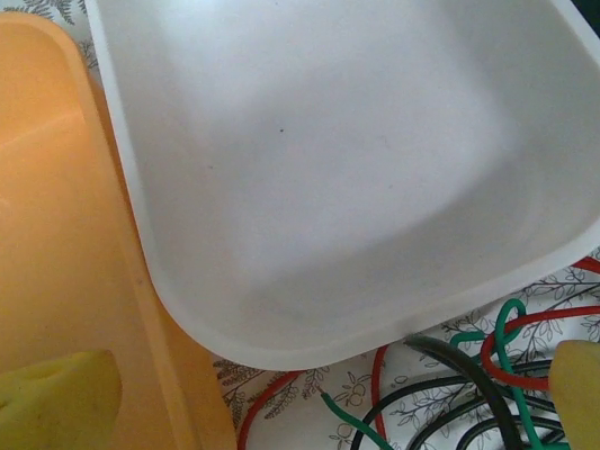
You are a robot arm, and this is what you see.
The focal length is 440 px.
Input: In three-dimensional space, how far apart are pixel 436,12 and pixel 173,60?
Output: 143 millimetres.
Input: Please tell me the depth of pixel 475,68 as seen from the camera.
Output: 200 millimetres.
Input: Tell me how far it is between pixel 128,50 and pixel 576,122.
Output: 190 millimetres.
